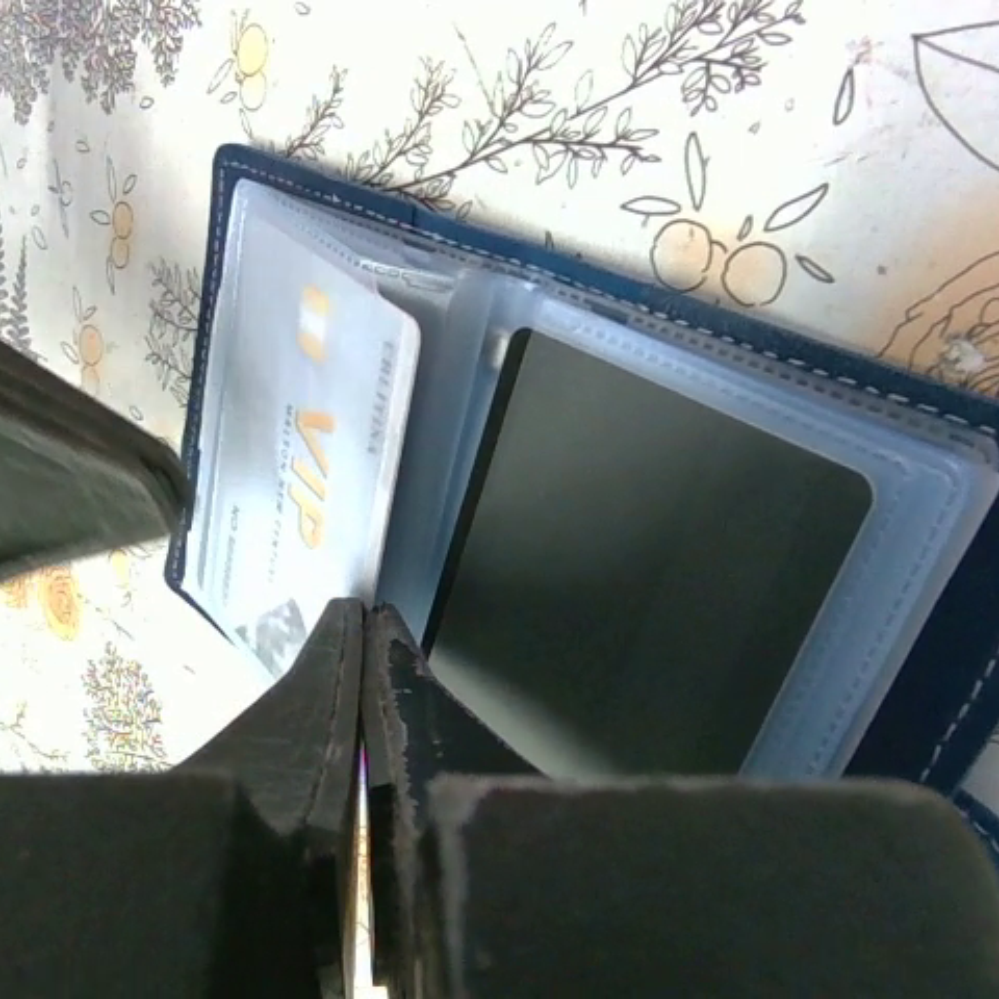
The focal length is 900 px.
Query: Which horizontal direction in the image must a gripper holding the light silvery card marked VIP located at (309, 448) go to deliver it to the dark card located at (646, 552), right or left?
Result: right
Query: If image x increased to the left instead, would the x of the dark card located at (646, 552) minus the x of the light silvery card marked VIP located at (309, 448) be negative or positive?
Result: negative
